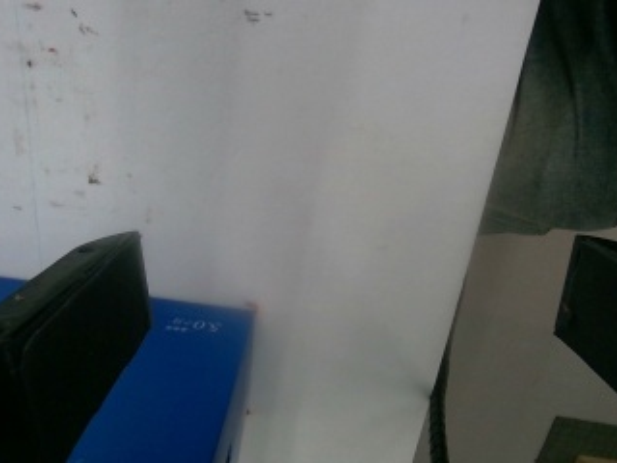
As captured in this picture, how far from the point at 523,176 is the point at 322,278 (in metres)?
0.21

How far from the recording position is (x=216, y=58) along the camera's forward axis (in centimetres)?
24.6

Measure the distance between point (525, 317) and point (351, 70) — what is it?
3.352 ft

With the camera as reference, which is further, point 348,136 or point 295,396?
point 295,396

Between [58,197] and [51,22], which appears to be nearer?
[51,22]

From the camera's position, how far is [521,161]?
0.37 meters

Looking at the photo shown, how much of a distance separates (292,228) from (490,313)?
36.63 inches

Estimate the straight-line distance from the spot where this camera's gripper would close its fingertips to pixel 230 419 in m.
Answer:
0.15

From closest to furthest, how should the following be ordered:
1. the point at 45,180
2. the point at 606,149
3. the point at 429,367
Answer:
the point at 45,180 < the point at 429,367 < the point at 606,149

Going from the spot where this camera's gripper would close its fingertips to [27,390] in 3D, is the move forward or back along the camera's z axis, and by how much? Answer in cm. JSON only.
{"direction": "back", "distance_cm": 5.4}

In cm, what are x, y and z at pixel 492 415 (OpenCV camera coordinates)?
(52.2, 52.2, 117.7)

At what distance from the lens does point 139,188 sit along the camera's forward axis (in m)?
0.27

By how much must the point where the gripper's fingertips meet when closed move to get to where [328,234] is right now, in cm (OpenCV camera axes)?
(0.3, -0.5, 16.7)

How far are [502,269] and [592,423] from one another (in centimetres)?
61.5

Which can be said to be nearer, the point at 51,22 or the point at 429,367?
the point at 51,22

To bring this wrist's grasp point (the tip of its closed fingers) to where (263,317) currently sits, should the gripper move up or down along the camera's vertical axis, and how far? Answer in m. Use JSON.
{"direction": "down", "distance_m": 0.055}

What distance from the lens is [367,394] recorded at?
321 millimetres

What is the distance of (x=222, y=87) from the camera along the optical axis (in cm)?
25.1

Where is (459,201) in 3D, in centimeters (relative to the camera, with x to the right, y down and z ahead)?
(9.9, -2.0, 27.2)

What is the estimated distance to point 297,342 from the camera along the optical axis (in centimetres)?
30.7

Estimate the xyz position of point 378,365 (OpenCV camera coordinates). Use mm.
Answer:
(53, 100, 313)

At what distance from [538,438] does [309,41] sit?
138.3 cm

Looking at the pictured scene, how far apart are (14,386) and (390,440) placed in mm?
332

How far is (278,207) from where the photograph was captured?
27.4cm

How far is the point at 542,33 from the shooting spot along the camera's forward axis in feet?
1.18

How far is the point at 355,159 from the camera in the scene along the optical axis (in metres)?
0.26

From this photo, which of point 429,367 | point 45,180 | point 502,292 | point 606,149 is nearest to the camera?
point 45,180
